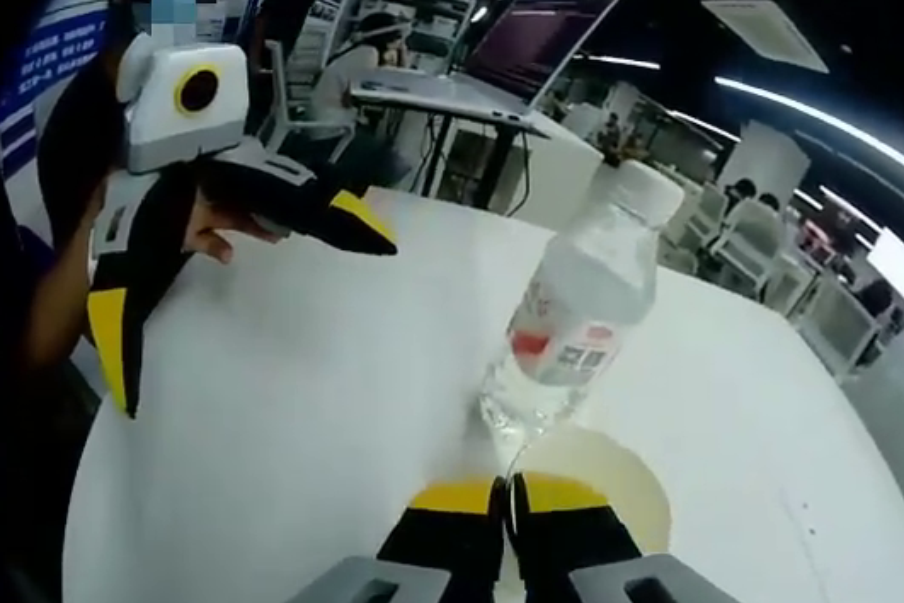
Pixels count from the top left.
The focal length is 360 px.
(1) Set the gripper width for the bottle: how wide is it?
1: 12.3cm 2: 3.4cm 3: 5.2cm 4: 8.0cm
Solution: 3
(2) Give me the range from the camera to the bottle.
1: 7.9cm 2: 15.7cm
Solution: 2
